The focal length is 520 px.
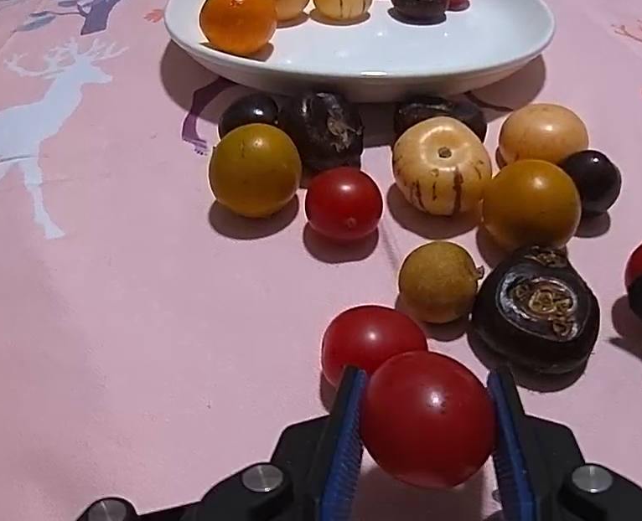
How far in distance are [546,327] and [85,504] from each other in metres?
0.15

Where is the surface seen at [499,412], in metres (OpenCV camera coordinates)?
(0.035, 0.031, 0.098)

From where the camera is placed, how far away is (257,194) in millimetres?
197

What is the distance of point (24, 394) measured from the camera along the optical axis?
0.508 feet

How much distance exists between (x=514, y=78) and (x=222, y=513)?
0.987ft

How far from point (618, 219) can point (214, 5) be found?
0.805 feet

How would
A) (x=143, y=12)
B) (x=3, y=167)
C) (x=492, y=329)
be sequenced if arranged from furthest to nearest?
(x=143, y=12)
(x=3, y=167)
(x=492, y=329)

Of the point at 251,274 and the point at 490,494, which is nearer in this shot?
the point at 490,494

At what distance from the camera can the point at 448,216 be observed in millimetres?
206

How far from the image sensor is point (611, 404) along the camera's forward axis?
14.4 cm

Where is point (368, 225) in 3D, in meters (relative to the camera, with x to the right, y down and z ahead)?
(0.017, -0.013, 0.190)

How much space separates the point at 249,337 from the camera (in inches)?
6.80

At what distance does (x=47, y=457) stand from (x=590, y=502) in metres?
0.15

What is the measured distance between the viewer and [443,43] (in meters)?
0.31

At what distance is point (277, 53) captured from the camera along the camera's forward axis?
300 millimetres

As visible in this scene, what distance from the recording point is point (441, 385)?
0.10 metres

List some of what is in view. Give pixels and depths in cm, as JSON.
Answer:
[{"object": "red tomato", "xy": [427, 419], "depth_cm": 9.6}]

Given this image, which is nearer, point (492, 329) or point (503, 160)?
point (492, 329)
